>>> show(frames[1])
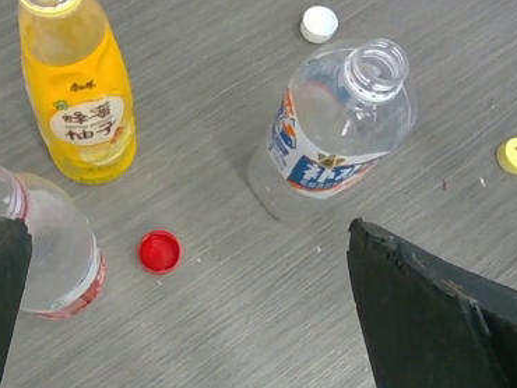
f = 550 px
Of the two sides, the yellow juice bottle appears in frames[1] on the left.
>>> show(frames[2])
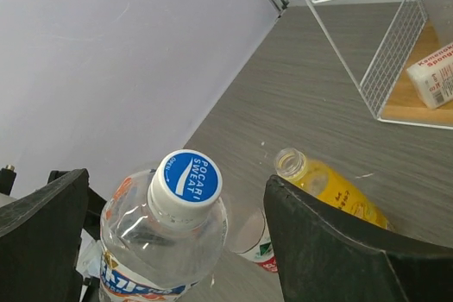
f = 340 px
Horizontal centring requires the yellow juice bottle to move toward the left.
